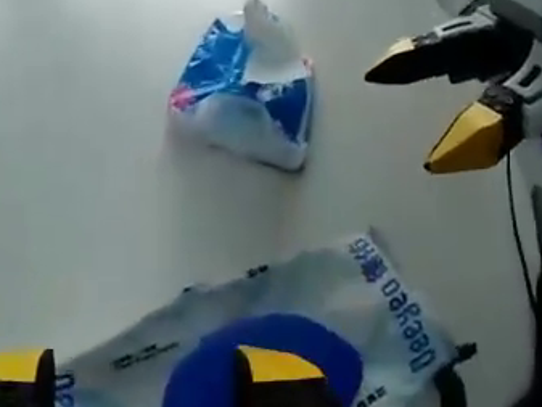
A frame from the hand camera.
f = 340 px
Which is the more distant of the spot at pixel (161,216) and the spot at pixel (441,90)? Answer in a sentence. The spot at pixel (441,90) is further.
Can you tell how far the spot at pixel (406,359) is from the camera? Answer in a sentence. I'd estimate 17.4 cm.
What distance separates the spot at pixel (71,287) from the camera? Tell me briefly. Estimated at 16.9 cm.
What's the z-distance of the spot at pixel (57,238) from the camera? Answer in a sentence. It's about 18.0 cm away.
